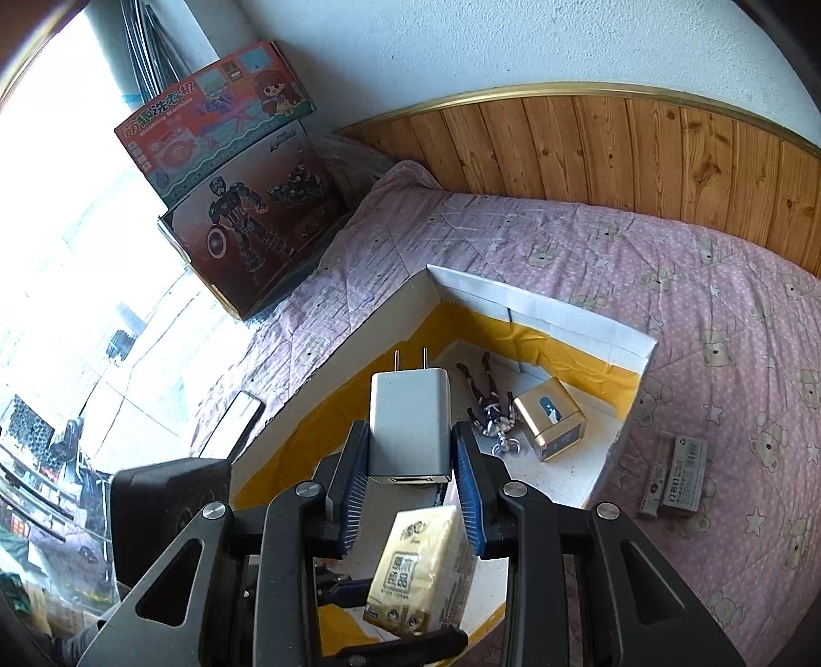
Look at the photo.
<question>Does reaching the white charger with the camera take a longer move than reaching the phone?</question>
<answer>no</answer>
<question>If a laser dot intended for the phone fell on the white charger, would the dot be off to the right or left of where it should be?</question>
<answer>right</answer>
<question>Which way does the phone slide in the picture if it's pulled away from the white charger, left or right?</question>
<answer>left</answer>
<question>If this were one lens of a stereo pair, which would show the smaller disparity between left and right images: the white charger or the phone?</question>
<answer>the phone</answer>
